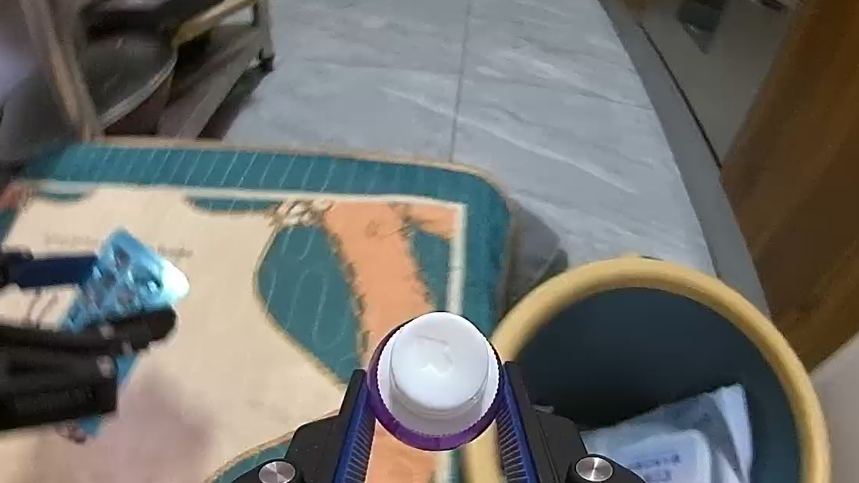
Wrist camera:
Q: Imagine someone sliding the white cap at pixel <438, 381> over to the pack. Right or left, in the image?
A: left
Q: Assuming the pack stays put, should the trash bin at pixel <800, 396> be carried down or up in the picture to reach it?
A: up
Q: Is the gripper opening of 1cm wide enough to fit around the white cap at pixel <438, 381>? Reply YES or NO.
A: NO
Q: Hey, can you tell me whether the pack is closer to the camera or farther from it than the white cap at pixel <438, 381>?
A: farther
